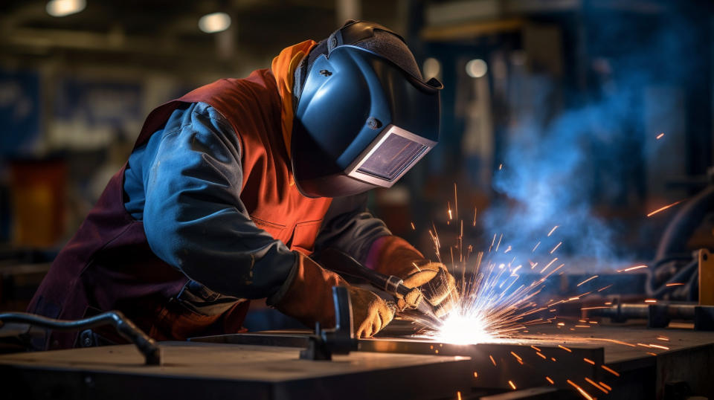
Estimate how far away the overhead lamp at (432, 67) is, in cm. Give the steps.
Opposite edges: (431, 57), (431, 78)
Actual size ≈ 23.1 cm
Size in the image = 78 - 57 = 21 px
Focal length ≈ 850 px
Distance from the camera = focal length × actual size / size in the image = 850 × 23.1 / 21 = 935.0 cm
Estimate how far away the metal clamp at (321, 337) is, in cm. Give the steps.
Opposite edges: (345, 286), (308, 360)
Actual size ≈ 13.0 cm
Size in the image = √((345 - 308)² + (360 - 286)²) = 83 px
Distance from the camera = focal length × actual size / size in the image = 850 × 13.0 / 83 = 133.1 cm
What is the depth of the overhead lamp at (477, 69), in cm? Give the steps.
Opposite edges: (465, 68), (487, 68)
Actual size ≈ 18.8 cm
Size in the image = 487 - 465 = 22 px
Distance from the camera = focal length × actual size / size in the image = 850 × 18.8 / 22 = 726.4 cm
